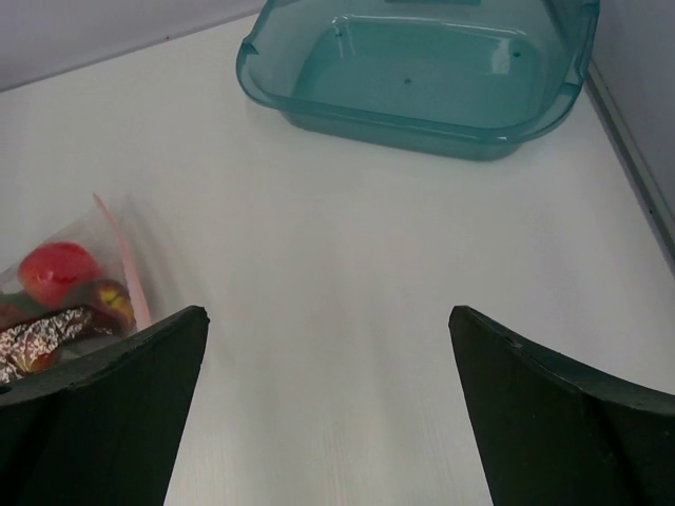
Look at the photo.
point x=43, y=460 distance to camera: 0.066 m
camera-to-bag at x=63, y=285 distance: 0.444 m
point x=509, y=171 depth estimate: 0.447 m
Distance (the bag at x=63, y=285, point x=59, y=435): 0.450 m
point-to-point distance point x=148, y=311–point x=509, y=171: 0.439 m
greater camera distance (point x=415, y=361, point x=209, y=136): point x=209, y=136
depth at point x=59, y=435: 0.069 m
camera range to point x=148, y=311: 0.480 m
